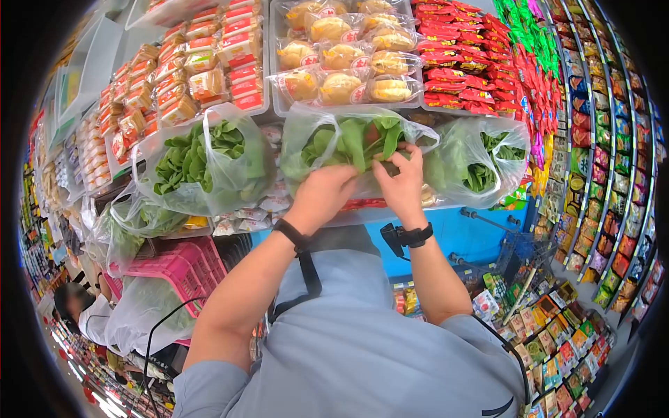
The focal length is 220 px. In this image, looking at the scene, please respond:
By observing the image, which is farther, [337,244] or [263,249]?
[337,244]

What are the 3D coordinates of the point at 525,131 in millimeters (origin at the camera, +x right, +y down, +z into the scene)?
(417, -188, 339)

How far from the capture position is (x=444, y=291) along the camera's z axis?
37.0 cm

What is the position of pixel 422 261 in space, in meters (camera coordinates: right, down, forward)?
(0.148, 0.094, 0.389)

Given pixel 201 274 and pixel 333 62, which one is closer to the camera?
pixel 333 62

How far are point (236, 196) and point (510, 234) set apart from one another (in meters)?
1.760

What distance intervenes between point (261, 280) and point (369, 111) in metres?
0.339

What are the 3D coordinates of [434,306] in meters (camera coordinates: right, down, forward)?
(0.179, 0.189, 0.377)

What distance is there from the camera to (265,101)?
359 mm

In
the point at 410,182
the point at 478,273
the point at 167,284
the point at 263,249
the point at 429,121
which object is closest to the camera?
the point at 263,249

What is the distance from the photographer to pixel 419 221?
38.4 centimetres

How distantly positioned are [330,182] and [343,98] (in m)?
0.169

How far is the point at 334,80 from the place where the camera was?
0.326m

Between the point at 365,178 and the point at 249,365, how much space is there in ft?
1.328

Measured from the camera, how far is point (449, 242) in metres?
1.776

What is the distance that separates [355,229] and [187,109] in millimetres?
548

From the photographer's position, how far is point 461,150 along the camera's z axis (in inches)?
14.58

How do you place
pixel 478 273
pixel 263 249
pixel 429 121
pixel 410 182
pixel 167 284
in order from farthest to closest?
pixel 478 273, pixel 167 284, pixel 429 121, pixel 410 182, pixel 263 249

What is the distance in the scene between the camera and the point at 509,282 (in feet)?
4.171

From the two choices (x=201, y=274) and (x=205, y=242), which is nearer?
(x=201, y=274)

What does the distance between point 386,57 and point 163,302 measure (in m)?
0.990

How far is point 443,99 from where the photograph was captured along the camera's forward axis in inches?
13.83

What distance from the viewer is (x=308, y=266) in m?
0.482
